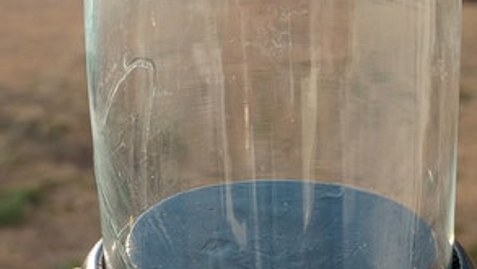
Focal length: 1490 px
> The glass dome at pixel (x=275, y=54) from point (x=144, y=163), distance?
5 cm.
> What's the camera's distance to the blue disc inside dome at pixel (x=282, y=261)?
31 cm.
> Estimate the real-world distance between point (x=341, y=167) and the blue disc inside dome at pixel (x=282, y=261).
5 cm.
